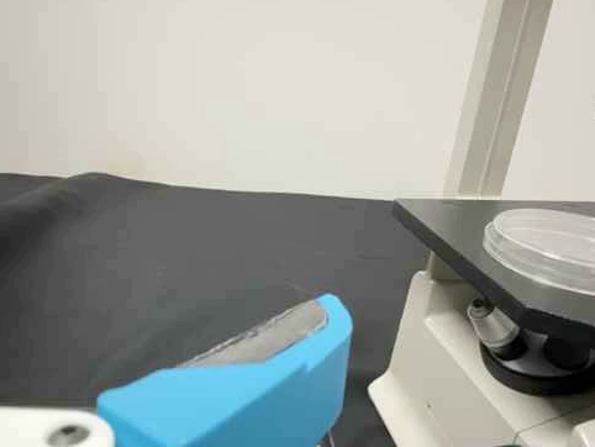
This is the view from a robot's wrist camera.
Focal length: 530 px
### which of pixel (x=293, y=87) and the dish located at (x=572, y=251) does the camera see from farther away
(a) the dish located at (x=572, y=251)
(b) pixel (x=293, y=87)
b

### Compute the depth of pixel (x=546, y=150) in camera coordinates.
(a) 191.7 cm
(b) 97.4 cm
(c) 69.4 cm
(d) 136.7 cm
b

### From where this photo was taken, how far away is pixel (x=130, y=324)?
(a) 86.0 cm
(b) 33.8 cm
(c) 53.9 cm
c

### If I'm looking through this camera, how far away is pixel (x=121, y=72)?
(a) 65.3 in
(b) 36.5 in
b

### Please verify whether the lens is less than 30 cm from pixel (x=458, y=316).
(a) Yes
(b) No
b

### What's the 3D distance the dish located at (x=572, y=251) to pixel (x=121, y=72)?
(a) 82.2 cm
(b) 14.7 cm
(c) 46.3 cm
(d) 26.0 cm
a

